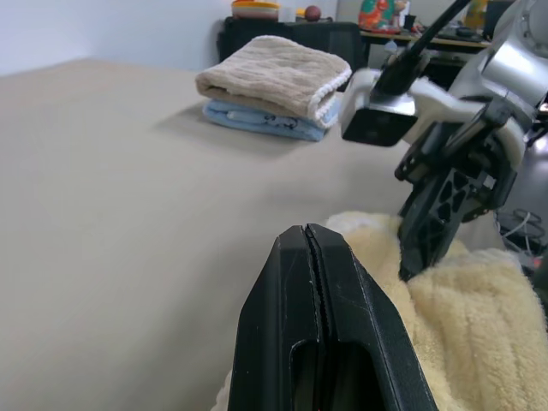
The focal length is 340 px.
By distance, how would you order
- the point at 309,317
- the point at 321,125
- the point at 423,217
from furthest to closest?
the point at 321,125 → the point at 423,217 → the point at 309,317

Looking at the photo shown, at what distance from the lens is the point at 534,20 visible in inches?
8.50

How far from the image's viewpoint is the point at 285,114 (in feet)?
1.336

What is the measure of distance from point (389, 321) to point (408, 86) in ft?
0.545

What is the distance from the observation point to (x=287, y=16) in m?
1.126

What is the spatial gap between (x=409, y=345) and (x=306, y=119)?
37.1 cm

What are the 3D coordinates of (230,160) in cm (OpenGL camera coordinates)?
(-4.7, 5.2, -37.5)

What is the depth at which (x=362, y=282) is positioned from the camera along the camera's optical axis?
69mm

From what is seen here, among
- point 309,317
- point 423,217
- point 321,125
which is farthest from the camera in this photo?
point 321,125

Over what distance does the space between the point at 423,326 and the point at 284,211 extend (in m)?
0.180

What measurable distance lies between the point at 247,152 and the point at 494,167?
0.259 meters

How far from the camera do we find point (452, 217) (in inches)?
7.05

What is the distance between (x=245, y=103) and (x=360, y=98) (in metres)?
0.253

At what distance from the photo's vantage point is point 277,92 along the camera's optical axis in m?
0.389

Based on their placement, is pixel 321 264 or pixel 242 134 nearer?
pixel 321 264

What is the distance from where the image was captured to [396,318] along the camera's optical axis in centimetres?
6.5

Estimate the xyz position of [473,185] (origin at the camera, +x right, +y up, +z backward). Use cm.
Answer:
(11.4, 1.2, -19.1)

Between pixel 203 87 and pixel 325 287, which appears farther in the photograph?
pixel 203 87

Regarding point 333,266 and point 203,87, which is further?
point 203,87

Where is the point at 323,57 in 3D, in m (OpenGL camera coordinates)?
(0.063, 0.191, -0.430)

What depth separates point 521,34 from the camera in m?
0.220

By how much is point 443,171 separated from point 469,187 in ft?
0.054

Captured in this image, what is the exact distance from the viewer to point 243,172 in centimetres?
35.1
